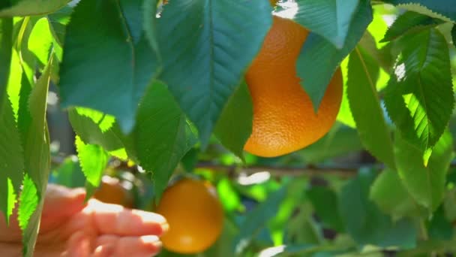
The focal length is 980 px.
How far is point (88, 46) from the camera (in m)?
0.46
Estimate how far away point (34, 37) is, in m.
0.59
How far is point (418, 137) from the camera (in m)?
0.56
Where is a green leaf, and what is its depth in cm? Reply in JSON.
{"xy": [37, 133], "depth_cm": 52.8}
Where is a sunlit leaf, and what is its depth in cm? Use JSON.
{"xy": [422, 90], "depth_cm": 56.2}
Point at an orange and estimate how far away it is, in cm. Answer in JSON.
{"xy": [286, 95], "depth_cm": 56.1}
